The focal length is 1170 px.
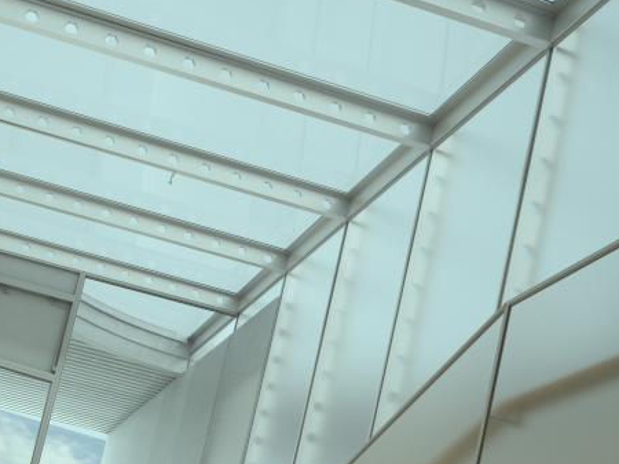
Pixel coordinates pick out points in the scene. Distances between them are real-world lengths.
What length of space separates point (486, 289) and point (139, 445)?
262 inches

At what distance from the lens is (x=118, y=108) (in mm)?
10638

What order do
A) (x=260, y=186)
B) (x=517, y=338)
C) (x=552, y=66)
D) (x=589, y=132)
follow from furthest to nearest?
(x=260, y=186) → (x=552, y=66) → (x=589, y=132) → (x=517, y=338)

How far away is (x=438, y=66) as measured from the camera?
9.40 metres

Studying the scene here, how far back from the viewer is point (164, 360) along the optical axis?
553 inches

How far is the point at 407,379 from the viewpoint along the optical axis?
28.8ft

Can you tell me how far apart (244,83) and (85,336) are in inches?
203

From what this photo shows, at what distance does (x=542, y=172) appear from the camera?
7.94m

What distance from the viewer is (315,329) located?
11.4 metres

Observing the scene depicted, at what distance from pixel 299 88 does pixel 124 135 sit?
1997 millimetres

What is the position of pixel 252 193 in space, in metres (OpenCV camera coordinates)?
(-0.53, -0.33, 11.32)

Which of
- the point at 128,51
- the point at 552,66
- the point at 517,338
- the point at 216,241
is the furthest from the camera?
the point at 216,241

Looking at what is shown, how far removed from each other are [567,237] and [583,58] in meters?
1.28

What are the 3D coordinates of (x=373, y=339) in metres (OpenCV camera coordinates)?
(0.52, 0.86, 9.76)

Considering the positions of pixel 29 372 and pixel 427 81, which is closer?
pixel 427 81

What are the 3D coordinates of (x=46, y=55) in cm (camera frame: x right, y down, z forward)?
(-212, -136, 999)

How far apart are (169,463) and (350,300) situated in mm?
4095

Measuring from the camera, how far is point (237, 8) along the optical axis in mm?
9042

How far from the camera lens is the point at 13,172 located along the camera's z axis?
12.2 metres

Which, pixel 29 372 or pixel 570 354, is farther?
pixel 29 372

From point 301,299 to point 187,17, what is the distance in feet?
12.2

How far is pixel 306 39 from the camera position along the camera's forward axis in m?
9.29

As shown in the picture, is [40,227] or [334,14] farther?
[40,227]
